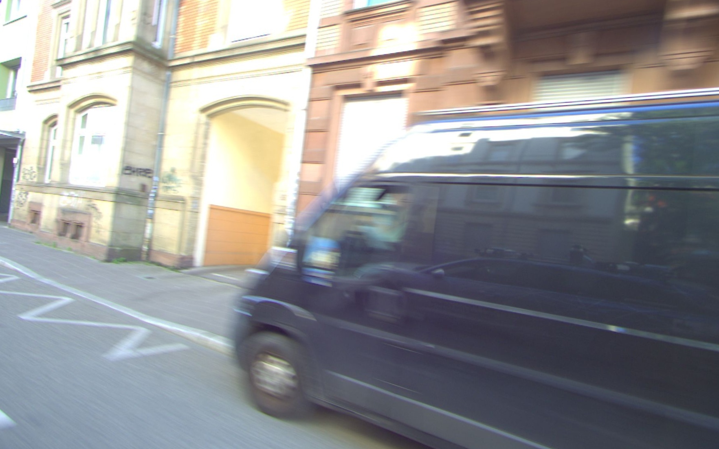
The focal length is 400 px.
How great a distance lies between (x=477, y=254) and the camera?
239 cm

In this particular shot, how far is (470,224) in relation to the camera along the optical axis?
95.7 inches

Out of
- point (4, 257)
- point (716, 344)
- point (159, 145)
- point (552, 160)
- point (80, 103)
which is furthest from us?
point (80, 103)

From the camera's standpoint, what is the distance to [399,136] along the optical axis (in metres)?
2.73

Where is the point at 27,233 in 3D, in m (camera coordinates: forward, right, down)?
(14.04, -11.81, 0.30)

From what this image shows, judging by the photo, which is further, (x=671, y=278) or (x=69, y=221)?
(x=69, y=221)

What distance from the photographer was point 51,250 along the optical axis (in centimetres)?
1050

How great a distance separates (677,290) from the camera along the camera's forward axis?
1888mm

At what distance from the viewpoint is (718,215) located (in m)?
1.86

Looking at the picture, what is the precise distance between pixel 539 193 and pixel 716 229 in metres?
0.76

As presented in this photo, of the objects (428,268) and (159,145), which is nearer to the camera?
(428,268)

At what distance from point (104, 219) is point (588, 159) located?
1068 cm

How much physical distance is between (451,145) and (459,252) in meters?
0.66

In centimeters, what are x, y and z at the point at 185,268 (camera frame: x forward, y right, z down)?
(982, -430, 105)

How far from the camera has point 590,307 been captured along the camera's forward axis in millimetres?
2084

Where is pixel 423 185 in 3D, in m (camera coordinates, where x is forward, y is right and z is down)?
(2.62, 0.41, -0.24)

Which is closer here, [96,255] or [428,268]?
[428,268]

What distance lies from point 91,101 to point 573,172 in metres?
12.6

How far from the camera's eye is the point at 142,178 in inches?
404

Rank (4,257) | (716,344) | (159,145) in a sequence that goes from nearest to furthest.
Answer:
(716,344), (4,257), (159,145)

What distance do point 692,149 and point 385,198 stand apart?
2.24m

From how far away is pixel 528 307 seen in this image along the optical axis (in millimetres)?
2211

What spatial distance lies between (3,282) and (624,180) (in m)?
8.86
